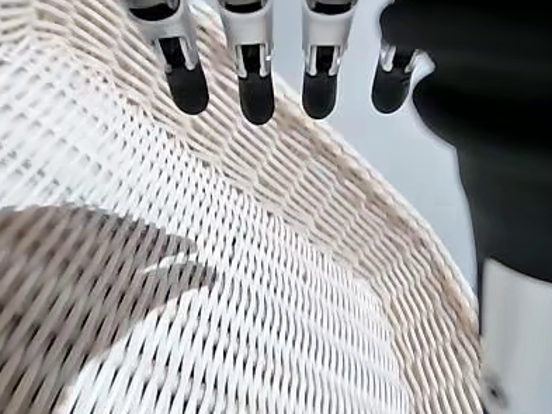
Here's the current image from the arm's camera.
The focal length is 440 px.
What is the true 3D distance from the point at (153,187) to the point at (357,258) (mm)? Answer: 156 millimeters.
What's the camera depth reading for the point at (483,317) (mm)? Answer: 73 millimeters.
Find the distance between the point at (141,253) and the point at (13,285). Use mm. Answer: 52 millimeters.
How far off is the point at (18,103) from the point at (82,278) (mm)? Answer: 81 millimeters.
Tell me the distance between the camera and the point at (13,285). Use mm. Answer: 125 millimeters.
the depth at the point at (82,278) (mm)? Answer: 144 millimeters.
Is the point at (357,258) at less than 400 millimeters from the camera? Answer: Yes.
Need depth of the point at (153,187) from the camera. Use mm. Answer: 206 millimeters.
